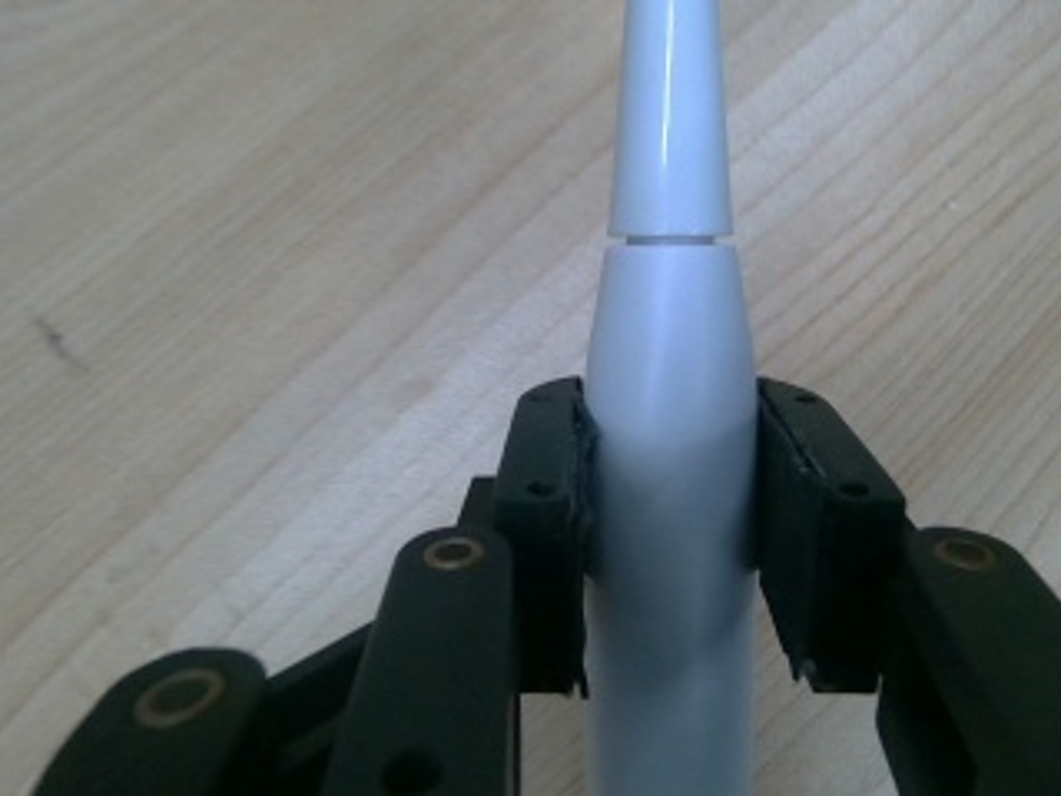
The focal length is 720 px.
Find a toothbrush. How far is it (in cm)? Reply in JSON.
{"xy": [668, 386], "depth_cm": 8.8}
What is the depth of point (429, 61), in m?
0.154
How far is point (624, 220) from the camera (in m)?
0.089
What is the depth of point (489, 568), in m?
0.069
